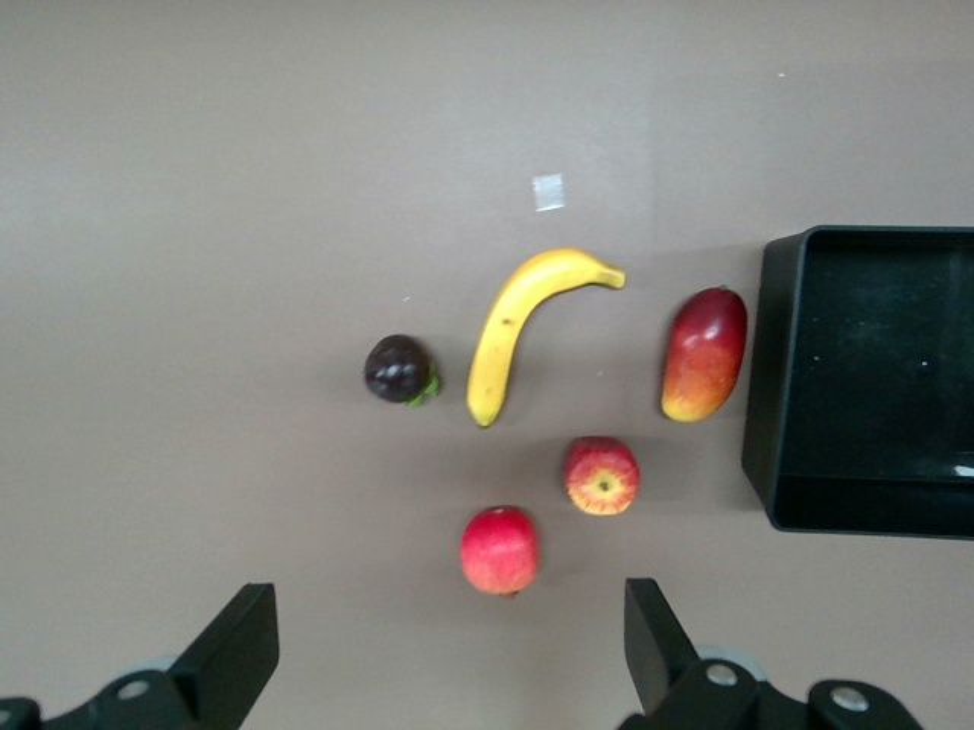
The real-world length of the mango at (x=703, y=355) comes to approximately 117 mm.
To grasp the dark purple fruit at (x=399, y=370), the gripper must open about 61 mm.
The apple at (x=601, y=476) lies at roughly 507 mm from the camera.
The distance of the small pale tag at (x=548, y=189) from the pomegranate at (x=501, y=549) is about 327 mm.
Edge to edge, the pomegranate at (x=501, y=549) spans 73 mm.
